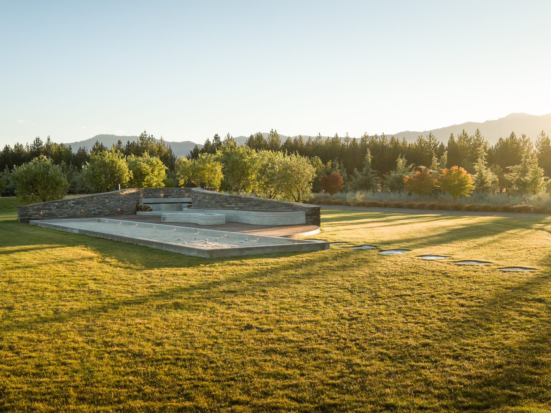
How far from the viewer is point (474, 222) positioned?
17.7m

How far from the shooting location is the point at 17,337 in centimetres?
410

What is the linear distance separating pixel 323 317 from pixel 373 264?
10.8 ft

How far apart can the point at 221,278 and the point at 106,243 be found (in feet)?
19.0

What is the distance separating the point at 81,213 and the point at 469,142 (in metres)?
53.1

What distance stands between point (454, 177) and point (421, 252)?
23.6 m

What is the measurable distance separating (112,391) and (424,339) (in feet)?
9.50

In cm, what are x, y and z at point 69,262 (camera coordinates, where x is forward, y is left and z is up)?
(813, 415, -113)

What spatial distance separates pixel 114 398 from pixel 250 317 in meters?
1.94

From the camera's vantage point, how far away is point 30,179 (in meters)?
21.4

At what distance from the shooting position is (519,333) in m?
4.20

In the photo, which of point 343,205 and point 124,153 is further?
point 124,153

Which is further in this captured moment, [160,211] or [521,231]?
[160,211]

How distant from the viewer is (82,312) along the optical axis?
4.90 metres

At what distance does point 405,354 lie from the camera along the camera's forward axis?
12.3 feet

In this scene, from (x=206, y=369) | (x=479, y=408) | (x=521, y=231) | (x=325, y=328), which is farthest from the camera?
(x=521, y=231)

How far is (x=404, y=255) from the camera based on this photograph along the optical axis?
345 inches

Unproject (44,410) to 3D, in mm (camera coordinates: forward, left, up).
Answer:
(2864, 1644, -1454)

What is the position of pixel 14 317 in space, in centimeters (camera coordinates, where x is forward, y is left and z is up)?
(474, 307, -130)

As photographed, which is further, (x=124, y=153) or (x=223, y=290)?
(x=124, y=153)

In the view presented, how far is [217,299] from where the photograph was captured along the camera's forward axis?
542 centimetres

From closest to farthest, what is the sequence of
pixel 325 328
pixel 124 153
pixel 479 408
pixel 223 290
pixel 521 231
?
pixel 479 408
pixel 325 328
pixel 223 290
pixel 521 231
pixel 124 153

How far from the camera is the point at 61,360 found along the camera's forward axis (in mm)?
3596
